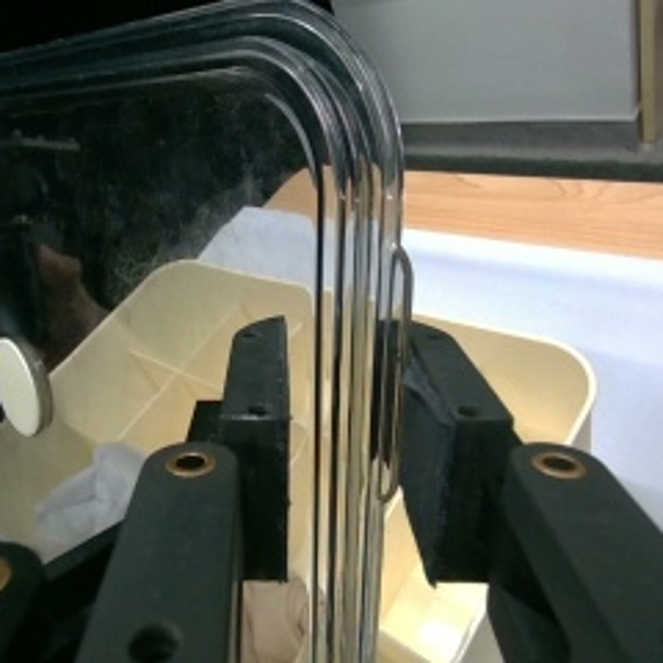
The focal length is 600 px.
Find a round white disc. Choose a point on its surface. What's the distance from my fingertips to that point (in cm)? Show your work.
Where the fingertips would meet: at (333, 366), depth: about 11.2 cm
Round white disc: at (17, 388), depth: about 25.4 cm
Ahead = object depth - fingertip depth = 25.4 - 11.2 = 14.2 cm
Right of the fingertips: about -12.2 cm
Down from the fingertips: about 1.8 cm
Straight-line distance = sqrt(ahead^2 + right^2 + down^2) = sqrt(14.2^2 + (-12.2)^2 + 1.8^2) = 18.8 cm
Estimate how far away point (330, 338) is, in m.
0.089
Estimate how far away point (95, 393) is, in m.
0.226
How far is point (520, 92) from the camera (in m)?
1.429
